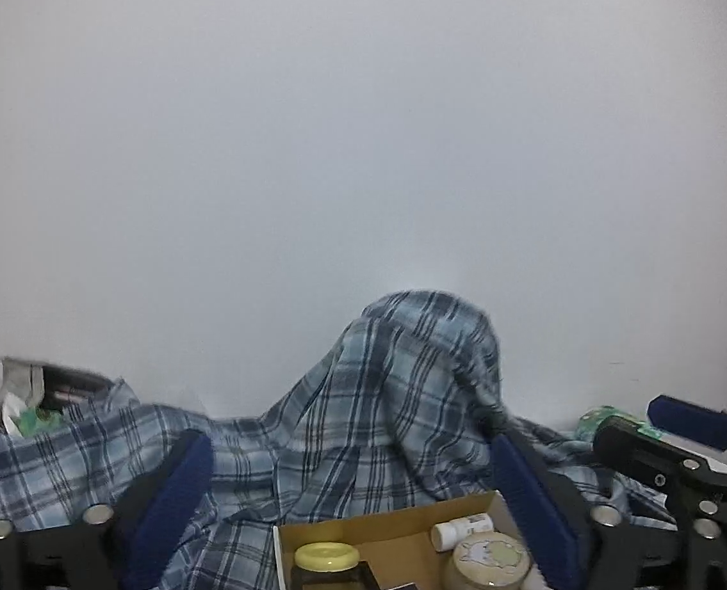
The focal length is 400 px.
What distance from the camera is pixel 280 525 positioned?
334 mm

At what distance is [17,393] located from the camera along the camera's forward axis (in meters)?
0.36

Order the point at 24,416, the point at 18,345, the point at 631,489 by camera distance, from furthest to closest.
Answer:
the point at 18,345
the point at 631,489
the point at 24,416

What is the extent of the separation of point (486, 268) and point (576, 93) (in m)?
0.33

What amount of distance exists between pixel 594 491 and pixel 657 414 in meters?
0.28

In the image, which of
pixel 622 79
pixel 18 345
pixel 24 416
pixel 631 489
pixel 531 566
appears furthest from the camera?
pixel 622 79

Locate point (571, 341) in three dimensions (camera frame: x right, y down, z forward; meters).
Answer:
(0.335, 0.069, 0.568)

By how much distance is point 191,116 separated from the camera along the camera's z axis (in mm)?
422

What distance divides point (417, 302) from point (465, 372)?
8.8cm

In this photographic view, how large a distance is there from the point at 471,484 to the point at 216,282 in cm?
39.2

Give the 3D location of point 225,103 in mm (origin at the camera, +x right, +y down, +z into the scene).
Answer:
(-167, -241, 427)

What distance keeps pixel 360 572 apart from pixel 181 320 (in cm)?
36.3

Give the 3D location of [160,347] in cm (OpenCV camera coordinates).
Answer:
(-26.6, 6.5, 46.5)

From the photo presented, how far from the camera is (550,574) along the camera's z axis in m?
0.06

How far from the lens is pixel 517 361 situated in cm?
55.6

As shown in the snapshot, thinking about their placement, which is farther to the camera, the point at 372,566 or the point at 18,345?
the point at 18,345

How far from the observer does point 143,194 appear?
42.9 cm

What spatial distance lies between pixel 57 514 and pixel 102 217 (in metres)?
0.36

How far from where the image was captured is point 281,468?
34.8 centimetres

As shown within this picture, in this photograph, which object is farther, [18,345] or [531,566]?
[18,345]

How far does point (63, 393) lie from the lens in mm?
384

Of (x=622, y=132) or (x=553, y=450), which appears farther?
(x=622, y=132)

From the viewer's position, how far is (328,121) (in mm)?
453
